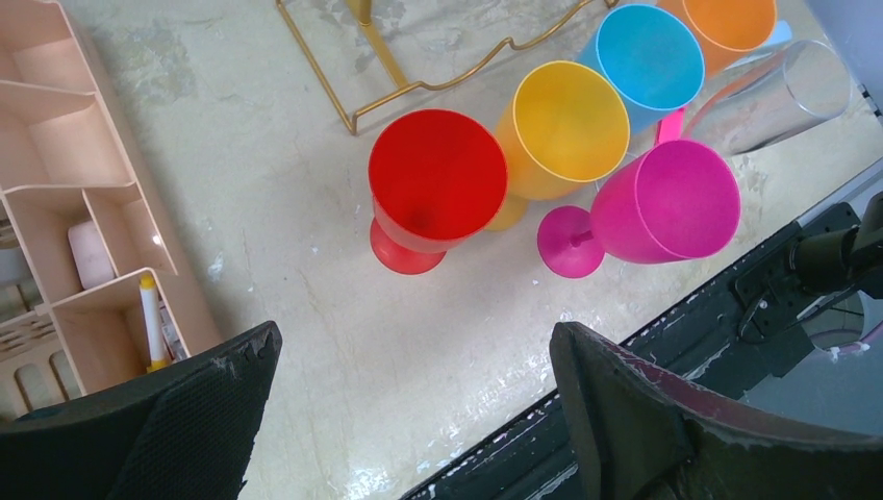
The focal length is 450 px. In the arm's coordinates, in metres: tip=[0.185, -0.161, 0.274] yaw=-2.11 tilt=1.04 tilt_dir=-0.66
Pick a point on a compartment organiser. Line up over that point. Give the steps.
Compartment organiser: pixel (59, 146)
Going straight down, the gripper lands at: (380, 339)
Error right in the image ≈ -0.258 m
Error up in the image ≈ 0.150 m
Image right, in the arm's axes = (cos(yaw), sin(yaw)) = (cos(-2.11), sin(-2.11)) = (-0.513, -0.858)
Image up, in the arm's axes = (-sin(yaw), cos(yaw)) = (0.858, -0.513)
Move = error right × image right + error up × image up = -0.258 × (-0.513, -0.858) + 0.150 × (0.858, -0.513) = (0.261, 0.144) m
New position = tip + move = (0.185, -0.161) + (0.261, 0.144) = (0.446, -0.017) m
Length of the move = √(0.261² + 0.144²) = 0.298 m
Lined up to begin with (within 0.02 m)? 0.298 ≥ 0.02, so no
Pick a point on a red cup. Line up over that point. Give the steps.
Red cup: pixel (436, 164)
Going straight down, the gripper lands at: (380, 339)
Error right in the image ≈ 0.029 m
Error up in the image ≈ 0.121 m
Image right, in the arm's axes = (cos(yaw), sin(yaw)) = (cos(-2.11), sin(-2.11)) = (-0.513, -0.858)
Image up, in the arm's axes = (-sin(yaw), cos(yaw)) = (0.858, -0.513)
Move = error right × image right + error up × image up = 0.029 × (-0.513, -0.858) + 0.121 × (0.858, -0.513) = (0.089, -0.087) m
New position = tip + move = (0.185, -0.161) + (0.089, -0.087) = (0.274, -0.248) m
Length of the move = √(0.089² + (-0.087)²) = 0.124 m
Lined up to begin with (within 0.02 m)? 0.124 ≥ 0.02, so no
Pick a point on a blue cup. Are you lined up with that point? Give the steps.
Blue cup: pixel (641, 51)
Going straight down, the gripper lands at: (380, 339)
Error right in the image ≈ 0.188 m
Error up in the image ≈ 0.220 m
Image right, in the arm's axes = (cos(yaw), sin(yaw)) = (cos(-2.11), sin(-2.11)) = (-0.513, -0.858)
Image up, in the arm's axes = (-sin(yaw), cos(yaw)) = (0.858, -0.513)
Move = error right × image right + error up × image up = 0.188 × (-0.513, -0.858) + 0.220 × (0.858, -0.513) = (0.092, -0.274) m
New position = tip + move = (0.185, -0.161) + (0.092, -0.274) = (0.277, -0.435) m
Length of the move = √(0.092² + (-0.274)²) = 0.289 m
Lined up (within 0.02 m)? 0.289 ≥ 0.02, so no
